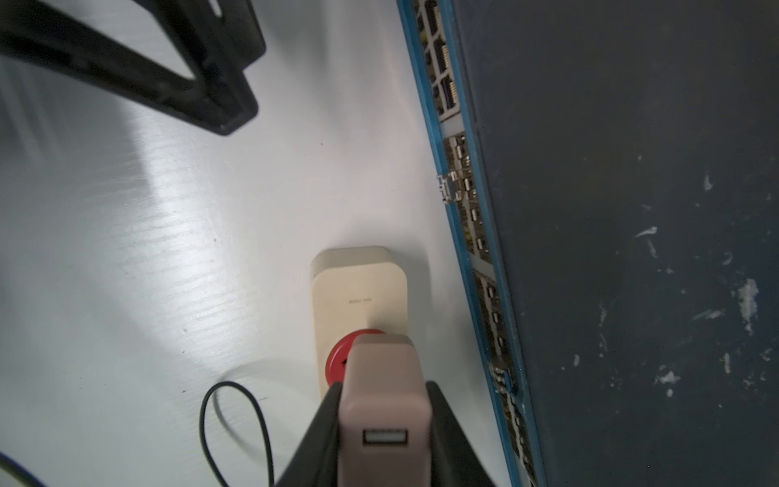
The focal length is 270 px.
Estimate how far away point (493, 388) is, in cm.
17.8
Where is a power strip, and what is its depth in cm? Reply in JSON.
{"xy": [358, 286], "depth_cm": 12.4}
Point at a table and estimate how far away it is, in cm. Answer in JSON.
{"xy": [168, 253], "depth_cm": 13.7}
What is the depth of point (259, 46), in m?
0.099
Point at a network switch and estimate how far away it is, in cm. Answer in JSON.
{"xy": [632, 211], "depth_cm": 12.5}
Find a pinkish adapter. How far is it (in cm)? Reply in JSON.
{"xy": [384, 413], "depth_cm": 7.3}
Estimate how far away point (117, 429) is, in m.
0.149
